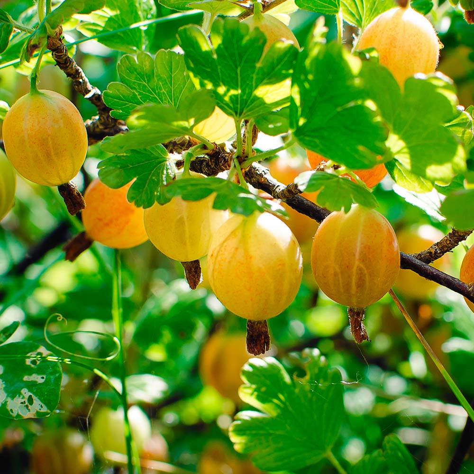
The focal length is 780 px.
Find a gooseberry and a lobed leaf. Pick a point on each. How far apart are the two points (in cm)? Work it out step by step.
Gooseberry: pixel (355, 260), depth ≈ 16.0 cm
Lobed leaf: pixel (239, 67), depth ≈ 14.5 cm
Offset in the image plane ≈ 4.3 cm
Depth offset = 16.0 - 14.5 = 1.5 cm
Straight-line distance = √(offset in the image plane² + depth offset²) = √(4.3² + 1.5²) = 4.6 cm
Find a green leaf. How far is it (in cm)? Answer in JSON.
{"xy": [334, 107], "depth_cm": 13.8}
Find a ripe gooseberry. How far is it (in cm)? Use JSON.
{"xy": [255, 270], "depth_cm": 15.1}
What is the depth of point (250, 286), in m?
0.151
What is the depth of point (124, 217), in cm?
22.1
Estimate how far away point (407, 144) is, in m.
0.140
